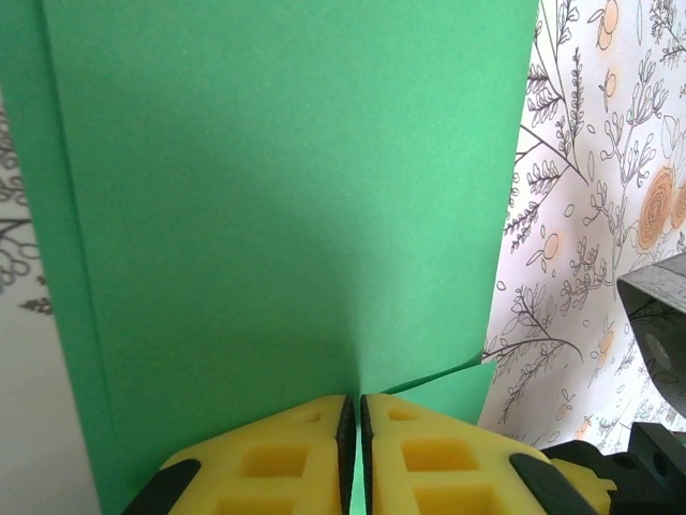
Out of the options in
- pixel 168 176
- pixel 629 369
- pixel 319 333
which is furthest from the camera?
pixel 629 369

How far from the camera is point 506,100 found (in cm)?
9.9

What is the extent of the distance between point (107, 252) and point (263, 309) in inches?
1.04

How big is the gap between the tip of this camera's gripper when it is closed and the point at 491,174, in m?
0.07

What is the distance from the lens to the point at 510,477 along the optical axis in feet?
0.19

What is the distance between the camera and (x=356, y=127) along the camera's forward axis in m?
0.07

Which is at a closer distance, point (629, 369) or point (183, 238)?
point (183, 238)

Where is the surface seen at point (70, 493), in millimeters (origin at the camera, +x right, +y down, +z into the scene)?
(-41, 35, 61)

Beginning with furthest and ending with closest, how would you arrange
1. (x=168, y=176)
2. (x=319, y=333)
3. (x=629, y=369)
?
(x=629, y=369) → (x=319, y=333) → (x=168, y=176)

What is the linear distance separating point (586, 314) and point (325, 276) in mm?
140

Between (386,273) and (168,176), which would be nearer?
(168,176)

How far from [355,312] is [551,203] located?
0.260 ft

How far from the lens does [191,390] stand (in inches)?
2.71

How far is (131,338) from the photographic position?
6.1 cm

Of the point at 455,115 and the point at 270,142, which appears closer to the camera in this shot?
the point at 270,142

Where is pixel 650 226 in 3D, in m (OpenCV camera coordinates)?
(0.142, -0.015, 0.193)

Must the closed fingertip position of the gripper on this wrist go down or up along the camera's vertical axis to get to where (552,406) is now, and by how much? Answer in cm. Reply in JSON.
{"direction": "down", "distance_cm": 2.8}

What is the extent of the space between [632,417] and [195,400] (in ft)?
0.99

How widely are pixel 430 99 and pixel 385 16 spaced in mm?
18

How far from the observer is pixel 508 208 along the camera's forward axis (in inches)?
4.49

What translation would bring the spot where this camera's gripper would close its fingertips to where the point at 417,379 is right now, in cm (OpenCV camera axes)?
(1.6, -0.3, 1.3)

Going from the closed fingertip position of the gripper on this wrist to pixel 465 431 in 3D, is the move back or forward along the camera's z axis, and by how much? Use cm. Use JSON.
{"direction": "back", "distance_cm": 2.4}

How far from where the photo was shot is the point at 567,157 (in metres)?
0.13

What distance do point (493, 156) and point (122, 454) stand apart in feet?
0.32

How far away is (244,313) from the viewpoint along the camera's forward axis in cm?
7.1

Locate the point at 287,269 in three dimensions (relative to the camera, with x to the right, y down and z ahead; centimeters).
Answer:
(-1.0, 0.2, 7.4)

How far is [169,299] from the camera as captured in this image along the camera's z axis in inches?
2.47
